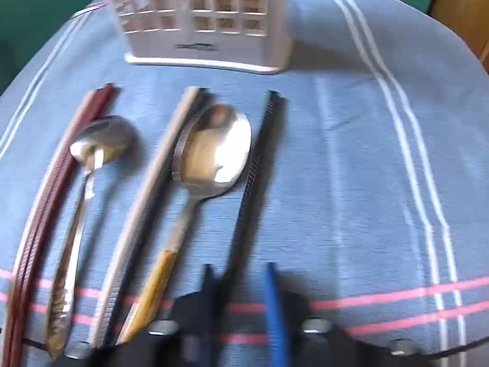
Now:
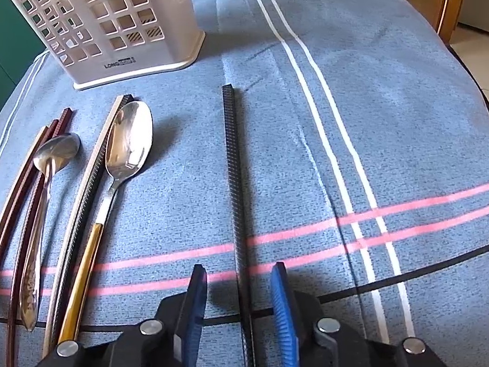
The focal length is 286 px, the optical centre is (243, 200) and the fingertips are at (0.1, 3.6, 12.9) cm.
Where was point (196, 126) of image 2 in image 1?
[291, 152]
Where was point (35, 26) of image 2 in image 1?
out of view
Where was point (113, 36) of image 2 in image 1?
[202, 14]
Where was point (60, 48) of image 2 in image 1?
[125, 9]
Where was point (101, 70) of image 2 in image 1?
[170, 49]
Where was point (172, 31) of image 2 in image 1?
[274, 30]
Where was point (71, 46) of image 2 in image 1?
[142, 11]
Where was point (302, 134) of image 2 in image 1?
[400, 190]
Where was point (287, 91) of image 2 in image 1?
[386, 137]
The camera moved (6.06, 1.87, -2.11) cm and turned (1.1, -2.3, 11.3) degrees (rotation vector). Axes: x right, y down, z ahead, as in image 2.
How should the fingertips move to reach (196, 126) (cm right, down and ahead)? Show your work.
Match in image 1: (291, 152)
Lens distortion: small
With the camera's turn undone = (291, 152) rotated by (-1.1, 2.3, -11.3) degrees = (293, 148)
Parallax in x = 293 - 196 = 97 px
Pixels from centre = 293 - 243 = 50 px
Depth = (focal length * move right - pixels from centre * move ahead) / parallax = (286 * 6.06 - 50 * (-2.11)) / 97 = (1733.16 - (-105.5)) / 97 = 1838.66 / 97 = 19.0 cm
Right of the camera ≈ -3.2 cm
Down from the camera ≈ -5.1 cm
From the fingertips = (right, down, depth) - fingertips = (-3.2, -5.1, 19.0) - (0.1, 3.6, 12.9) = (-3.3, -8.7, 6.1) cm
Is that point where the fingertips would close? no
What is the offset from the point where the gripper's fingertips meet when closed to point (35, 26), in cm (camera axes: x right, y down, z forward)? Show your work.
Match in image 1: out of view, so can't triangulate
Depth ≈ 16.5 cm
Right of the camera ≈ -18.2 cm
Down from the camera ≈ -15.3 cm
From the fingertips = (right, down, depth) - fingertips = (-18.2, -15.3, 16.5) - (0.1, 3.6, 12.9) = (-18.3, -18.9, 3.6) cm
Is that point where the fingertips would close? no
